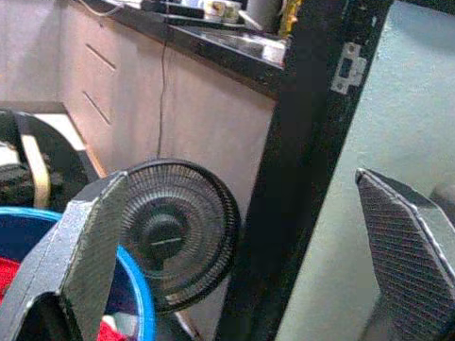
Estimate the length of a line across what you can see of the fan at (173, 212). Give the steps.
Real size ≈ 28.9 cm
Opposite edges: (147, 163), (213, 288)
Size in pixels = √((213 - 147)² + (288 - 163)²) = 141 px
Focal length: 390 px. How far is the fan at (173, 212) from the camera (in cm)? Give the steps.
Distance = focal length × real size / size in pixels = 390 × 28.9 / 141 = 79.9 cm
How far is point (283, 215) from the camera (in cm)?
60.5
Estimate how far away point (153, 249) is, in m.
0.775
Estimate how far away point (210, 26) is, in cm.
113.7
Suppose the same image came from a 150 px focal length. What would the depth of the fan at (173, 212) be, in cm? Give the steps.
Distance = focal length × real size / size in pixels = 150 × 28.9 / 141 = 30.7 cm
